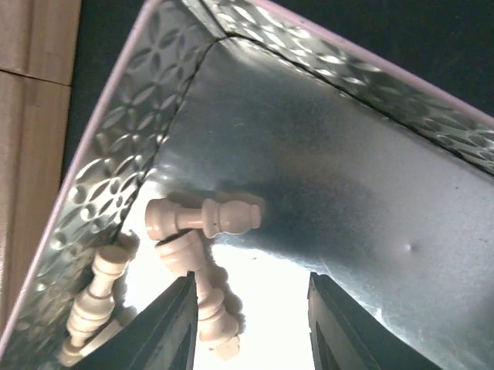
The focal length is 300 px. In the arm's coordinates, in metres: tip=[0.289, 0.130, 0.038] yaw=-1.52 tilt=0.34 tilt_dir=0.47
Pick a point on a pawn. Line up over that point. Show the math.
Pawn: at (234, 217)
Going straight down, the gripper lands at: (262, 257)
Offset right in the image ~ -0.009 m
Offset up in the image ~ 0.019 m
Image right, in the arm's axes = (cos(yaw), sin(yaw)) = (cos(-1.52), sin(-1.52)) = (0.051, -0.999)
Image up, in the arm's axes = (-sin(yaw), cos(yaw)) = (0.999, 0.051)
Move = offset right * image right + offset up * image up = -0.009 * (0.051, -0.999) + 0.019 * (0.999, 0.051) = (0.019, 0.010) m
New position = tip + move = (0.289, 0.130) + (0.019, 0.010) = (0.308, 0.140) m
Length of the move = sqrt(0.019**2 + 0.010**2) = 0.021 m
Already lined up (within 0.02 m)? 0.021 >= 0.02, so no
